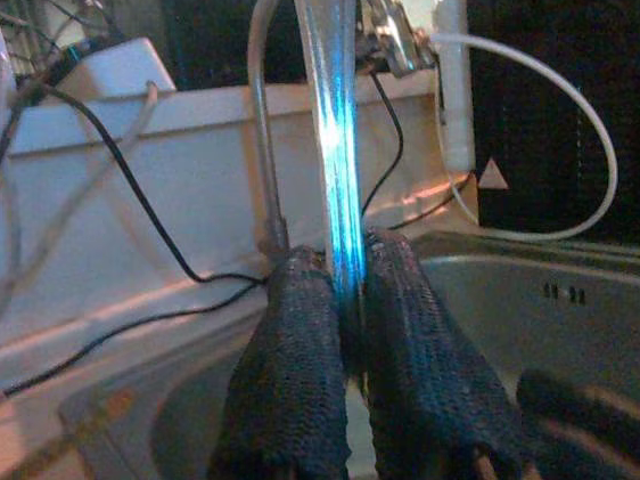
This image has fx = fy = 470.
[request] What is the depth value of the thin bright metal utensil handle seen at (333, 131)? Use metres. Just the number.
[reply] 0.093
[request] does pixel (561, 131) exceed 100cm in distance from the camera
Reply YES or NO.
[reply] NO
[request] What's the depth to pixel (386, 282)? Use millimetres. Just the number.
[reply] 81
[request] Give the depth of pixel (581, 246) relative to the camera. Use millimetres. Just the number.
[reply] 572
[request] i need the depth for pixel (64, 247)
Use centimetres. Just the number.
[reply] 42.2
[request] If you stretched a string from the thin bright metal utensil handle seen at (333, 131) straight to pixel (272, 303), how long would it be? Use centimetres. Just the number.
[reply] 3.7
